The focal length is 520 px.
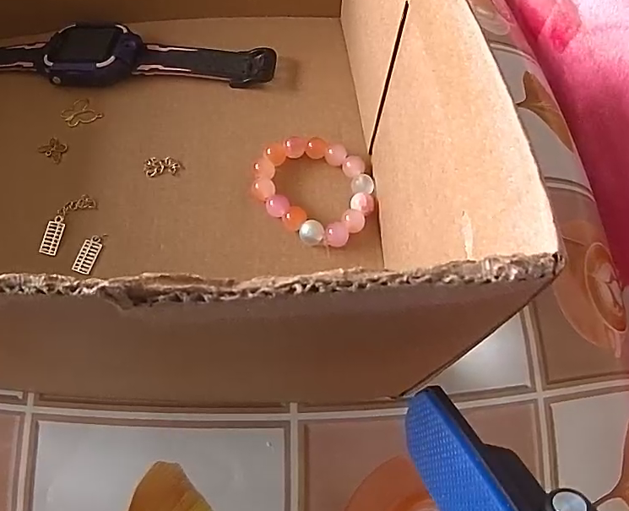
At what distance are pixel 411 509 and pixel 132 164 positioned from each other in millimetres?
188

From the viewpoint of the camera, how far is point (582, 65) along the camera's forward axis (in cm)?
29.9

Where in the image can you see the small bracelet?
[313,192]

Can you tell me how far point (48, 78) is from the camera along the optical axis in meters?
0.239

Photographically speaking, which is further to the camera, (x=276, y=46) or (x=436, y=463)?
(x=276, y=46)

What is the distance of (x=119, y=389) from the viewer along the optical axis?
0.523 ft

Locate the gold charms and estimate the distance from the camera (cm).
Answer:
[84, 203], 21.3 cm

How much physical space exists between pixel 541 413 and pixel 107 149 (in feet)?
0.735

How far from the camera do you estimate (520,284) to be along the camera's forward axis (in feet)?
0.299

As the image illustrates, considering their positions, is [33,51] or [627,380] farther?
[33,51]

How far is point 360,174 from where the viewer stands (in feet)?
0.746

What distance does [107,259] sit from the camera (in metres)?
0.203

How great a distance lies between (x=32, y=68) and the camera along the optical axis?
0.242 m

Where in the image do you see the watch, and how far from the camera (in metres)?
(89, 57), 0.235 metres

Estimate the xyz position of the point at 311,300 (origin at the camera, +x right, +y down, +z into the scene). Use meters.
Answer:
(-0.001, 0.007, 0.088)

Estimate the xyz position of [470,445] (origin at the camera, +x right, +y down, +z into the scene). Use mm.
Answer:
(30, 34, 89)

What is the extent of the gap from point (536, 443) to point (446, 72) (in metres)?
0.142

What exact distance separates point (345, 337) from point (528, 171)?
2.01 inches

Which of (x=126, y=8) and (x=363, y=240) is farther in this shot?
(x=126, y=8)

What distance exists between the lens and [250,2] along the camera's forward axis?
27.0 centimetres

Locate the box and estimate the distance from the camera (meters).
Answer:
[114,338], 0.102 meters
